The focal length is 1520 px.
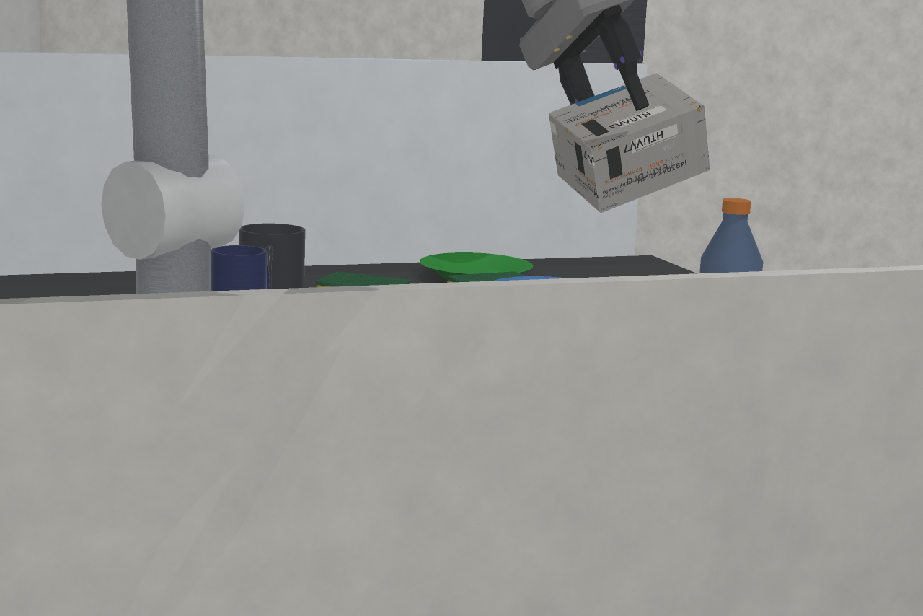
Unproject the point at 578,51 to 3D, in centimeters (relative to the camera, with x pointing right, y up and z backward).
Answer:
(9.4, 20.6, -122.2)

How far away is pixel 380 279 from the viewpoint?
204.2cm

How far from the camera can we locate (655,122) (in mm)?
1151

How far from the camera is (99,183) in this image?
2206mm

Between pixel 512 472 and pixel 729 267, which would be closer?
pixel 512 472

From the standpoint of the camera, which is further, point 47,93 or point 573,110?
point 47,93

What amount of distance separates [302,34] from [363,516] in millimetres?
4383

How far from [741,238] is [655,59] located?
361.4 cm

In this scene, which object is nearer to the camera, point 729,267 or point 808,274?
point 808,274

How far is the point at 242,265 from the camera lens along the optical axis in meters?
1.758

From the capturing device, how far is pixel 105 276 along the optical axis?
2.124m

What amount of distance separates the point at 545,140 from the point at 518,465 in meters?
1.156

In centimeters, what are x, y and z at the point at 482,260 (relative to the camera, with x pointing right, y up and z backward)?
(3.2, 7.1, -228.9)

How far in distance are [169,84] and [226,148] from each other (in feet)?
2.574

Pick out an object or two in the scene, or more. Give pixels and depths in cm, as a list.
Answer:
- plate (474, 263): 228.3 cm

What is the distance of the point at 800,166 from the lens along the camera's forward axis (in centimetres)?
504.5

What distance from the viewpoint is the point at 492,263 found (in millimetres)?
2281

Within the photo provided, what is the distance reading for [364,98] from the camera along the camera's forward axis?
2.319 meters
